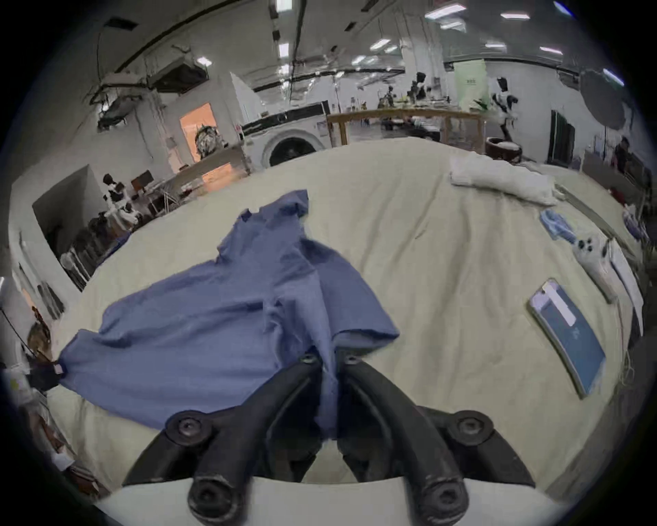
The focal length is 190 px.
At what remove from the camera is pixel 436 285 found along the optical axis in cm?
20.1

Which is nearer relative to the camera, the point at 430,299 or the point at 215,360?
the point at 215,360

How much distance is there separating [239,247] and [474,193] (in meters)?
0.462

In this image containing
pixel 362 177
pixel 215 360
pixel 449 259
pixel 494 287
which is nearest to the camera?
pixel 215 360

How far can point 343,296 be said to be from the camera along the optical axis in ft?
0.578

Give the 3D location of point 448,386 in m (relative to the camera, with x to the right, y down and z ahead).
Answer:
(0.105, 0.108, 0.127)

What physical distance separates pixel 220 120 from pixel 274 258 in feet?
21.829

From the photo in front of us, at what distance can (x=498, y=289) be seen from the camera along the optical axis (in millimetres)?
173

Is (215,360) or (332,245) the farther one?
(332,245)

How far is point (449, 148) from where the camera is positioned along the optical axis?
24.63 inches

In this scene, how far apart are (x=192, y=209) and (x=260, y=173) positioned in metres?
0.340

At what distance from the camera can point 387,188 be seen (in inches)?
15.54

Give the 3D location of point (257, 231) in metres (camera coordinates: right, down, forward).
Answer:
(-0.112, -0.050, 0.293)

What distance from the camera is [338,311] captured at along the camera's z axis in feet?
0.541

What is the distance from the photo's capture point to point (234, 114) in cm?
423.3

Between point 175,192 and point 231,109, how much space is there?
196.51 inches

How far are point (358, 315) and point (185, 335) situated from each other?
193 millimetres

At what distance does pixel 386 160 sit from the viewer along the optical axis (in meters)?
0.557

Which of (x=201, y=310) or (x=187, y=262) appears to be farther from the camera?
(x=187, y=262)

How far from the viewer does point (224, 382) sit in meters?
0.135

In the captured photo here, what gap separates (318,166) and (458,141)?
450.6cm

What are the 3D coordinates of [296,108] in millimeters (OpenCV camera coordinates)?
(-221, -1062, 1047)

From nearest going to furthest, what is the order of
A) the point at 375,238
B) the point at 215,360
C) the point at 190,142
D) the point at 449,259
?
the point at 215,360 → the point at 449,259 → the point at 375,238 → the point at 190,142
